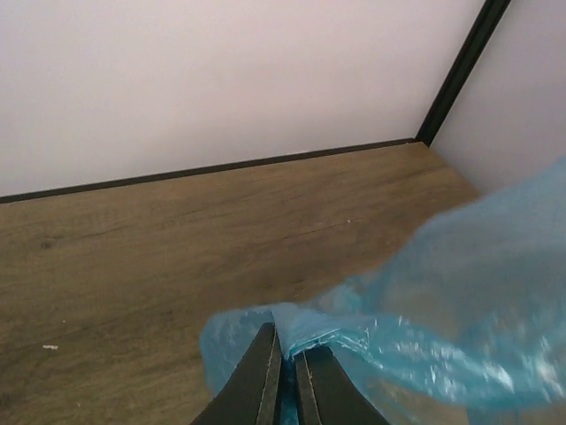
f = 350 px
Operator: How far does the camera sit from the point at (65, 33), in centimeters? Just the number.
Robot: 39.9
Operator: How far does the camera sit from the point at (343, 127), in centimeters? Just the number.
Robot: 70.6
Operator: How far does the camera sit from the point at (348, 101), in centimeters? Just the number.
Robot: 65.9
